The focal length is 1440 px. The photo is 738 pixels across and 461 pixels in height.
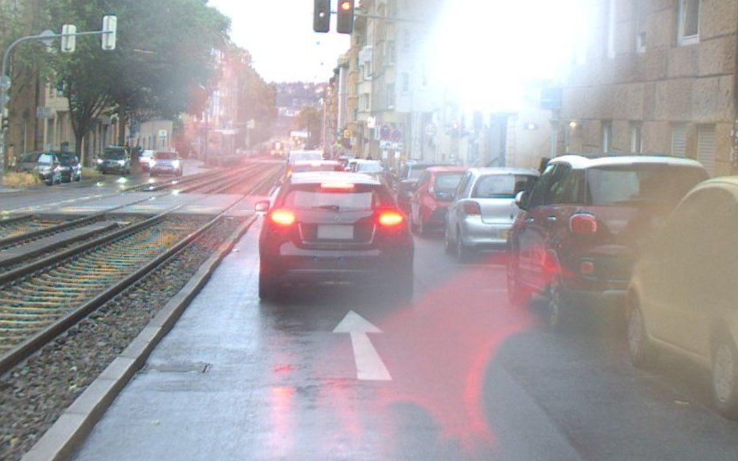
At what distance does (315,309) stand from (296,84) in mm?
2352

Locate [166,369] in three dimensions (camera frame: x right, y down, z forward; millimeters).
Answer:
(-1544, 1008, 10946)

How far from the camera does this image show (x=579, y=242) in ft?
44.2

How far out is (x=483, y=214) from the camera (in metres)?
23.1

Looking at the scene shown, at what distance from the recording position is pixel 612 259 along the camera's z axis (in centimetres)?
1339

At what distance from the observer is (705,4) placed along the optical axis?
2551 centimetres

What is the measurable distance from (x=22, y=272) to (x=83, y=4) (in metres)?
59.5

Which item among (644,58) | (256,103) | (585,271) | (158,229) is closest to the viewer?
(585,271)

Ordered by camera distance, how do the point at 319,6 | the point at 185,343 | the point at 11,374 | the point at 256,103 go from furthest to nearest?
the point at 319,6, the point at 256,103, the point at 185,343, the point at 11,374

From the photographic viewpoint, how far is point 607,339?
43.7 feet

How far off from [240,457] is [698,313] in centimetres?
377

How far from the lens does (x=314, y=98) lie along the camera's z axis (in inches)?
615

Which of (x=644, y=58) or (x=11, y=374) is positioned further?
(x=644, y=58)

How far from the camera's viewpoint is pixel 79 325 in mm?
13755

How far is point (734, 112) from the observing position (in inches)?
928

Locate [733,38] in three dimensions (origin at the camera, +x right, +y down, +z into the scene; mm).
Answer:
(6047, -3040, 23860)

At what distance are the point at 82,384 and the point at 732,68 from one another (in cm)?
1671

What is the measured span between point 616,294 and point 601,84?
71.2 feet

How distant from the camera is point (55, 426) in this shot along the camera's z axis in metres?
7.92

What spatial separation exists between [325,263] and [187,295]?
1581 millimetres

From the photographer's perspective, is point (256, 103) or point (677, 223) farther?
point (256, 103)

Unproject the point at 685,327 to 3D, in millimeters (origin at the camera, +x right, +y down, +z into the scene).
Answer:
(2233, 651, 10220)

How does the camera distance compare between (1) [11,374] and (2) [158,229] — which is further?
(2) [158,229]
